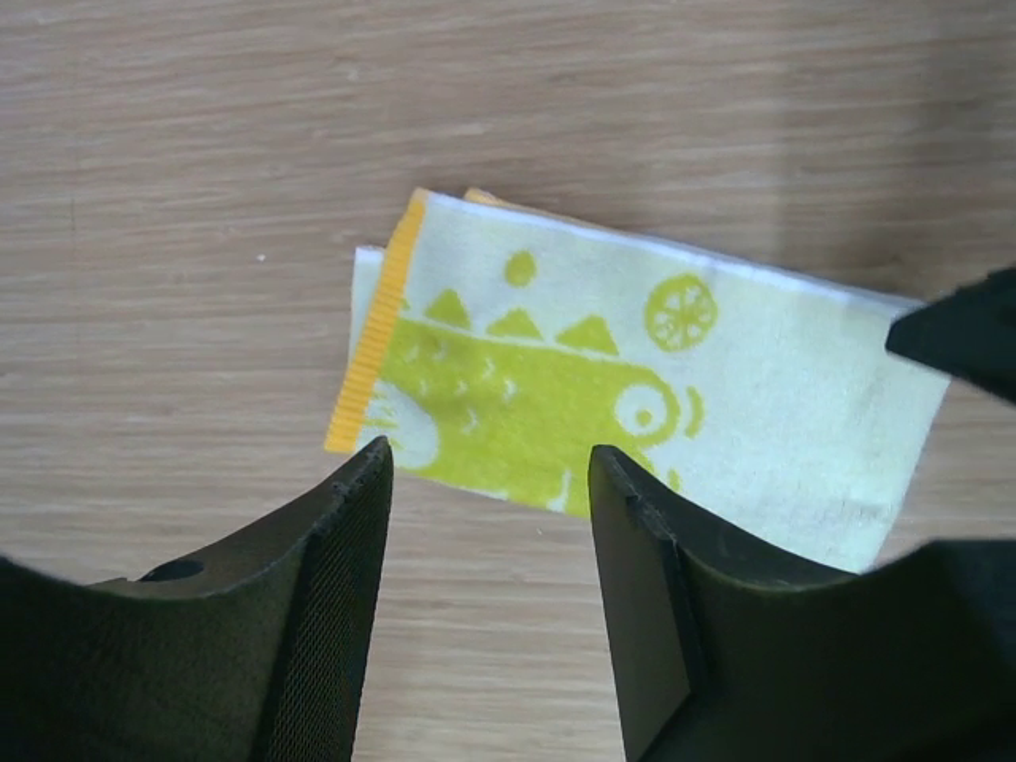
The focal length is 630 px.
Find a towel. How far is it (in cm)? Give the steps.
Location: (531, 340)
Edge pixels: (367, 315), (919, 451)
Size in pixels = √((919 - 367)² + (451 - 315)²) = 569 px
Actual size ≈ 26.0 cm
Depth = focal length × actual size / size in pixels = 630 × 26.0 / 569 = 28.8 cm
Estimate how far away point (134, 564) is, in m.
0.35
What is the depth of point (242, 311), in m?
0.31
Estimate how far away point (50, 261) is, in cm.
32.3
